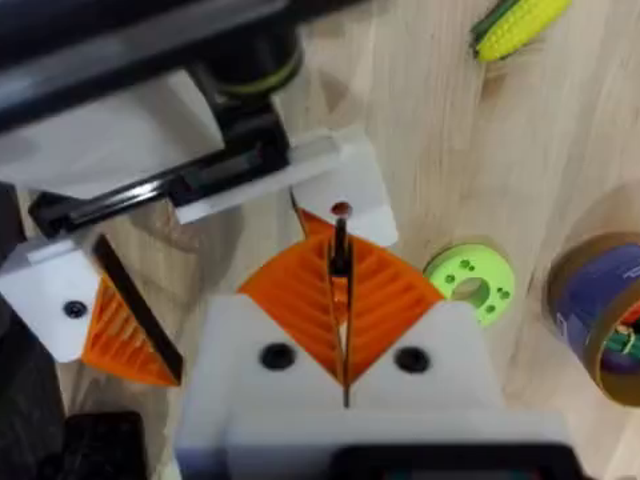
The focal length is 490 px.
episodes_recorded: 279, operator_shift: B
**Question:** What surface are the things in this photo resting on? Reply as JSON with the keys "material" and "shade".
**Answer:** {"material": "wood", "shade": "light"}

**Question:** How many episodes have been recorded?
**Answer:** 279 episodes

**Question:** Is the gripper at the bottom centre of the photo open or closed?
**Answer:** Closed, or very nearly

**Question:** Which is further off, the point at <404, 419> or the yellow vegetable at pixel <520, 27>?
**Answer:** The yellow vegetable at pixel <520, 27>.

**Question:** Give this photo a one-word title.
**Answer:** Grippers

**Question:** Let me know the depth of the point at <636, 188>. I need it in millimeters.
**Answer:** About 445 mm.

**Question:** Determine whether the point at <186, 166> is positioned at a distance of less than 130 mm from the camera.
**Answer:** No.

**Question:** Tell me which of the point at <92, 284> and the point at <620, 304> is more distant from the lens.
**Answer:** The point at <620, 304>.

